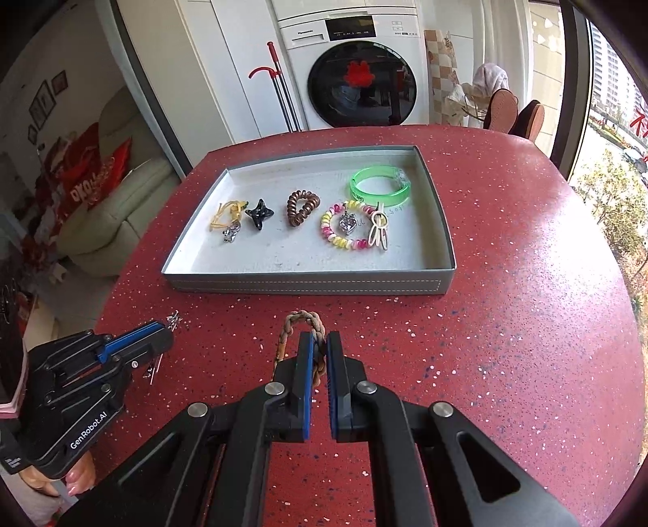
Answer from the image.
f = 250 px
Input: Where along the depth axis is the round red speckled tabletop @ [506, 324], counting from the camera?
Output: 16.6 cm
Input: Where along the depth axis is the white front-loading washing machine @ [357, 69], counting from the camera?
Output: 79.4 cm
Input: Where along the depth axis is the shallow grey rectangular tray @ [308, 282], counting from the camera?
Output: 20.8 cm
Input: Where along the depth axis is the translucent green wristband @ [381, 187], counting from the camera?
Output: 29.3 cm
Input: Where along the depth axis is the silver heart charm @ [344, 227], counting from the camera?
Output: 25.6 cm
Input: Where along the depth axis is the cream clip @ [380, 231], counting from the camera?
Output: 23.5 cm
